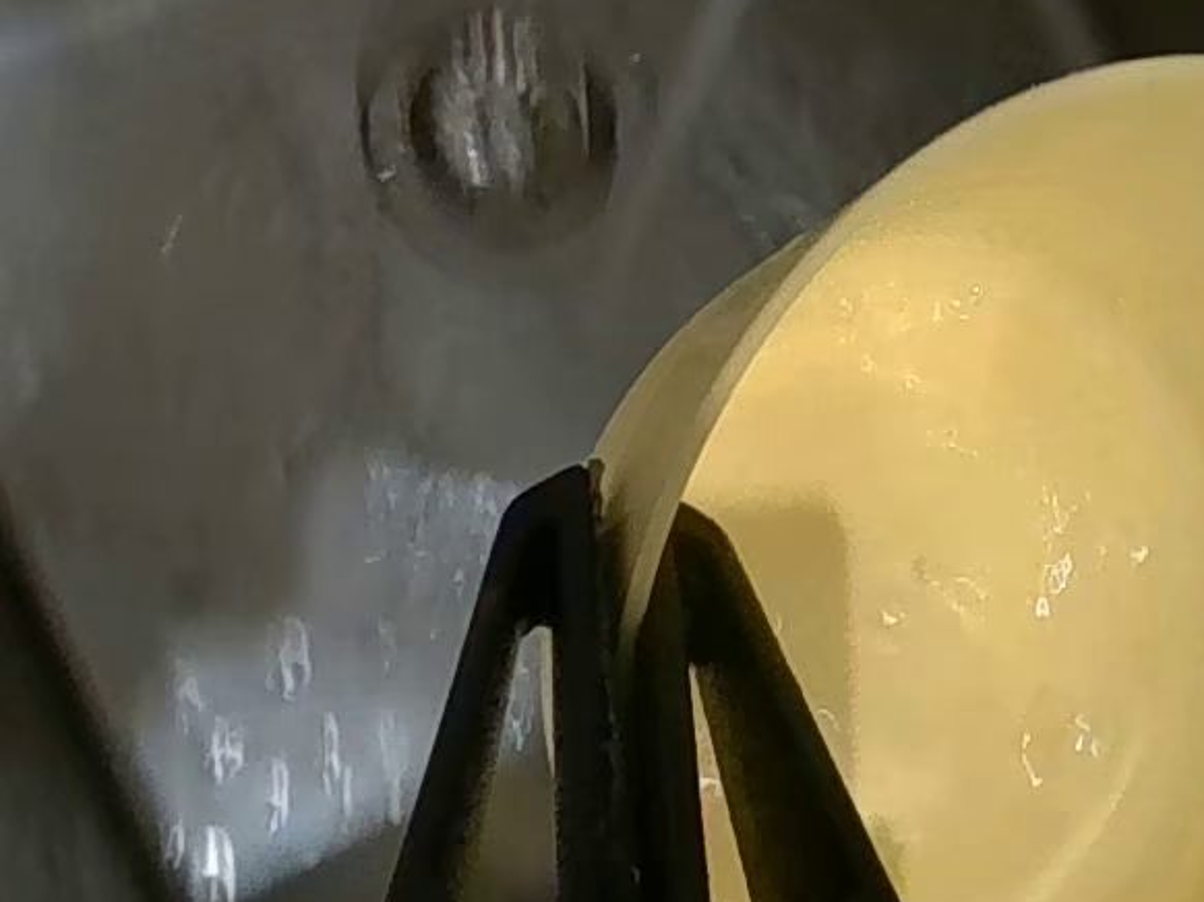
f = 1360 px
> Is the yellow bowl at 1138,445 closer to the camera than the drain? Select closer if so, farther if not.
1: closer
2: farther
1
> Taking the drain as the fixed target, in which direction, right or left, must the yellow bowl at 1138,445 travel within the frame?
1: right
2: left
2
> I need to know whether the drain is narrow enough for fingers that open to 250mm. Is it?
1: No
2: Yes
2
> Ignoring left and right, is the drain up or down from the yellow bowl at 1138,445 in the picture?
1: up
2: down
1
